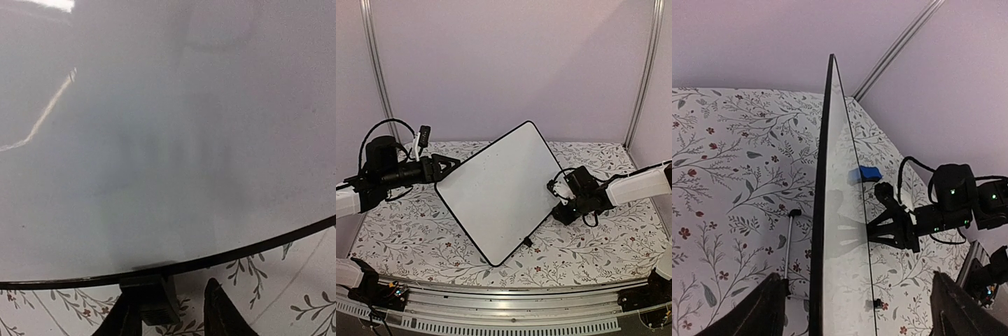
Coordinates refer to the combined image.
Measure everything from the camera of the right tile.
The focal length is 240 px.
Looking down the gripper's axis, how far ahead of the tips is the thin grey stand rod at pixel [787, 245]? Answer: The thin grey stand rod at pixel [787, 245]: 201 millimetres.
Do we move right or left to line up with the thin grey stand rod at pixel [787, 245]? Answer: I'd say left.
